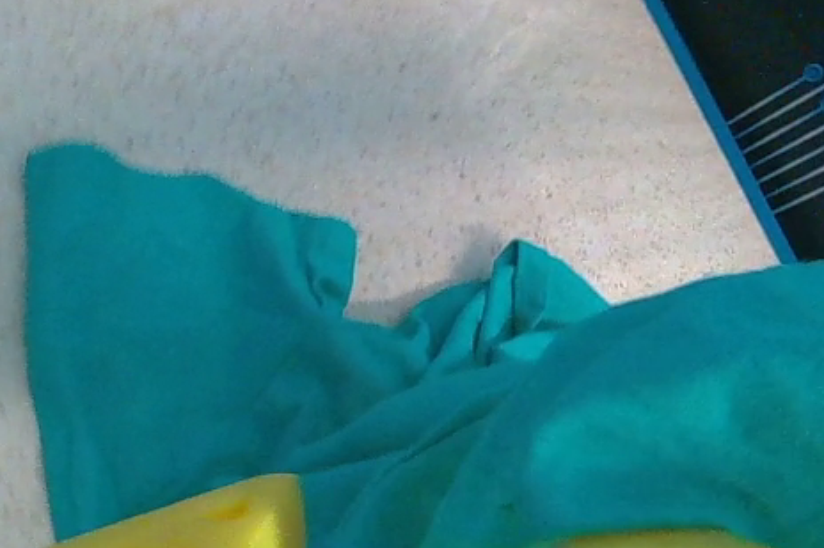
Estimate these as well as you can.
Input: Does reaching the fabric located at (785, 408) mean moving the hand left or right?
Output: Right.
Input: The fabric located at (785, 408) is how far from the camera?
Output: 0.07m.
